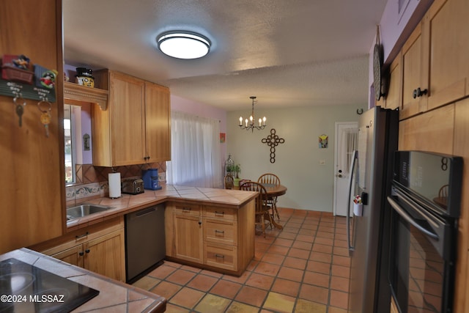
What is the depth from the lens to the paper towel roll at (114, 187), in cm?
268.9
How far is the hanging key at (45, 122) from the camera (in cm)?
95.4
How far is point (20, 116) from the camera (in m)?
0.889
